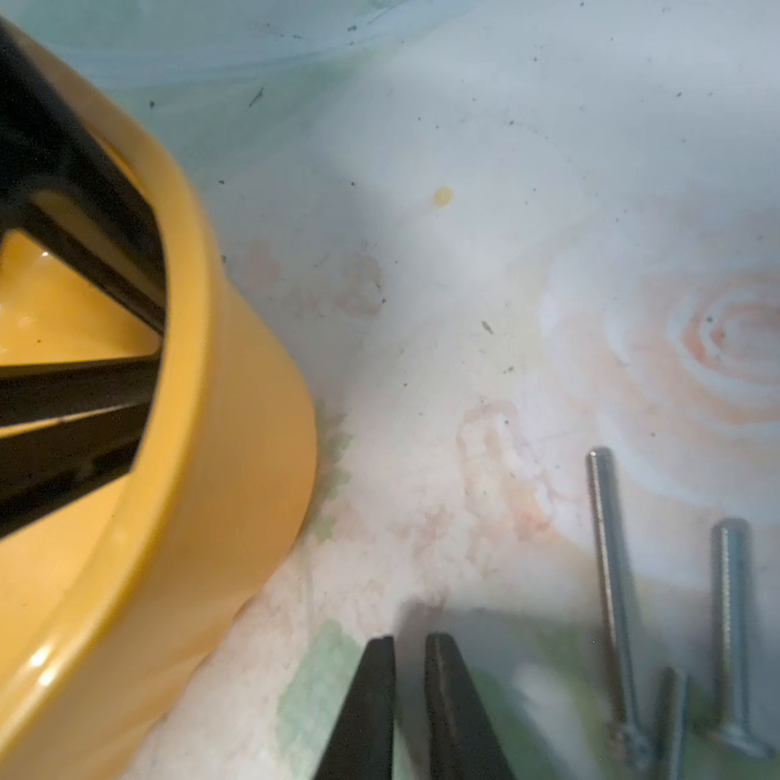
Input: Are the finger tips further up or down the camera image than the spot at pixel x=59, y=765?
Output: Up
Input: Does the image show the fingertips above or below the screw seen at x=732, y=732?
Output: Above
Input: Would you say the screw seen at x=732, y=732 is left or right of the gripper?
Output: Right
